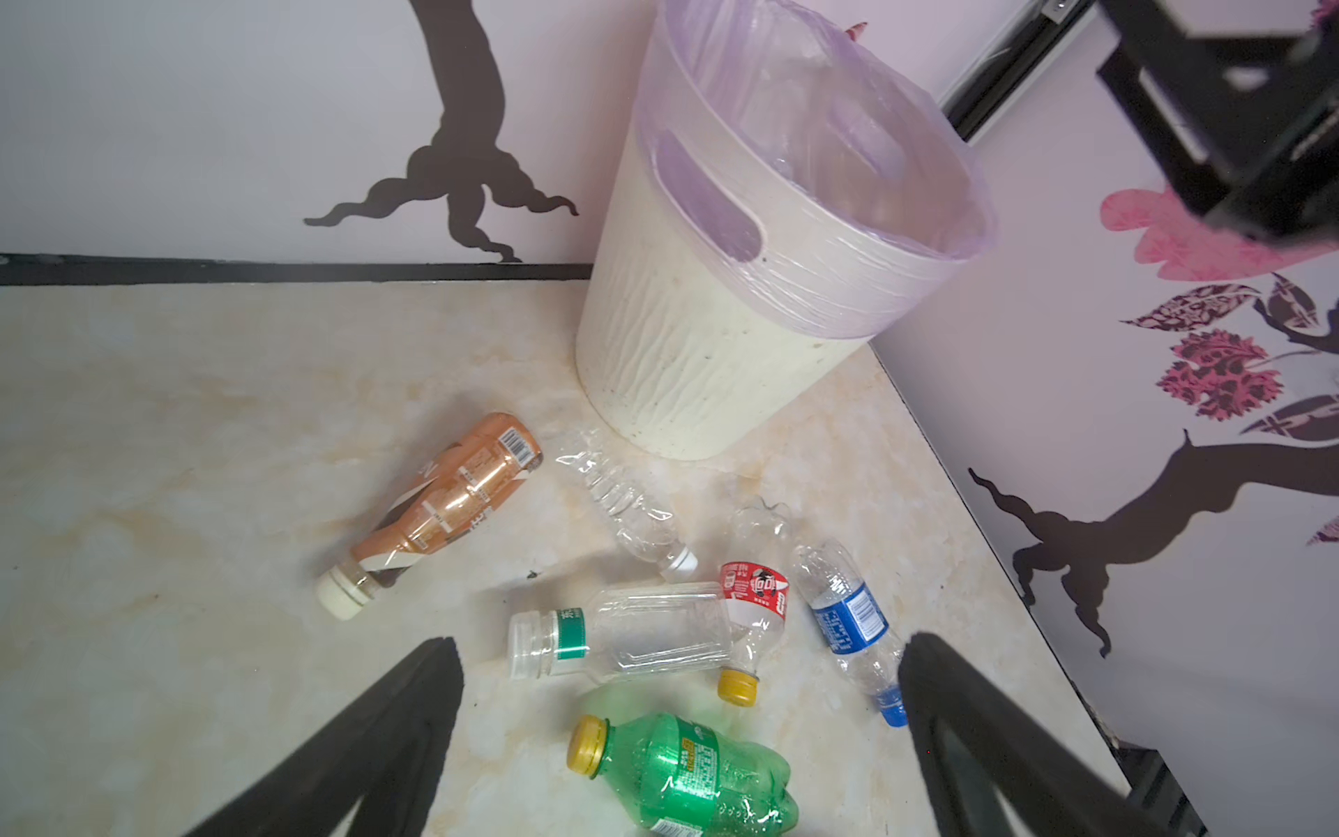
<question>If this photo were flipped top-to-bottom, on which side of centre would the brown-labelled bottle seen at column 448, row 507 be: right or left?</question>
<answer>left</answer>
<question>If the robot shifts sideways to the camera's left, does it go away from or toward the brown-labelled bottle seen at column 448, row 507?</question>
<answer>toward</answer>
